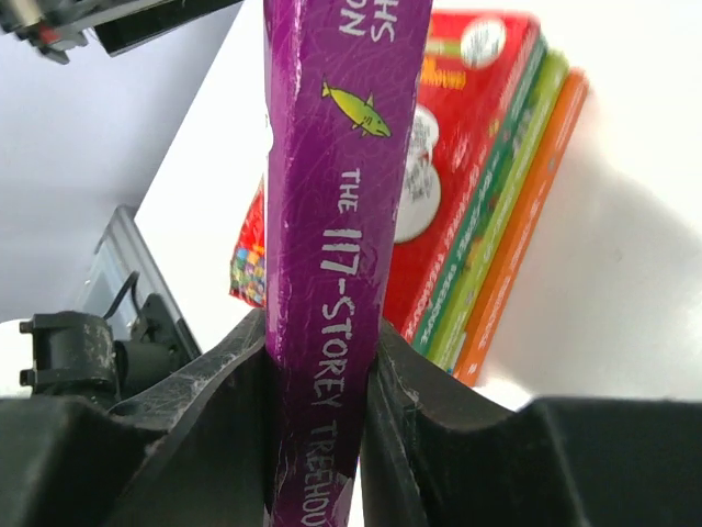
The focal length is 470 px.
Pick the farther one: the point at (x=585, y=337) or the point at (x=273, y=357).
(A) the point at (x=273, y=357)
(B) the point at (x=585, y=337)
(B) the point at (x=585, y=337)
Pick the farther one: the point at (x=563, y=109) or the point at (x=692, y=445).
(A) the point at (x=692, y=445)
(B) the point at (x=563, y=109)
(B) the point at (x=563, y=109)
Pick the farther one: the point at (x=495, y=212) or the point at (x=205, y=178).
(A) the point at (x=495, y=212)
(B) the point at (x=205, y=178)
(B) the point at (x=205, y=178)
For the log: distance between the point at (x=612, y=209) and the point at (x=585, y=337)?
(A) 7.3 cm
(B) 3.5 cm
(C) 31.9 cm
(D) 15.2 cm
(A) 7.3 cm
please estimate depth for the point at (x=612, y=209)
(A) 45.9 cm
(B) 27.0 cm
(B) 27.0 cm
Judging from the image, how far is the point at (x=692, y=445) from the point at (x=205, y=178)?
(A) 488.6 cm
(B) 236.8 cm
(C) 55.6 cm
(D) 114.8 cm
(C) 55.6 cm
